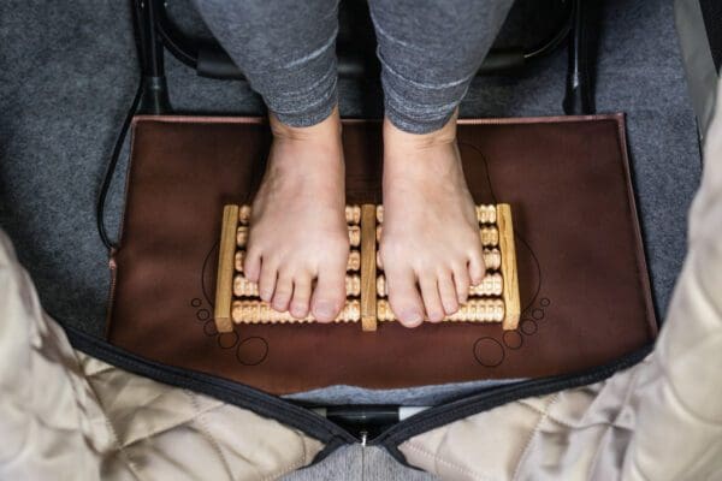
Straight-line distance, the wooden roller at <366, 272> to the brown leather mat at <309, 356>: 10 centimeters.
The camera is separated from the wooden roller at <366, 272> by 110 centimeters.
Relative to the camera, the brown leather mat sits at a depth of 112 centimeters.
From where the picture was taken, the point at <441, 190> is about 109 centimeters away.
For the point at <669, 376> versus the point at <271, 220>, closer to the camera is the point at <669, 376>.
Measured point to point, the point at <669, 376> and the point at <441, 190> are 35 centimeters apart.
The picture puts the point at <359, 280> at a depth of 111 centimeters.
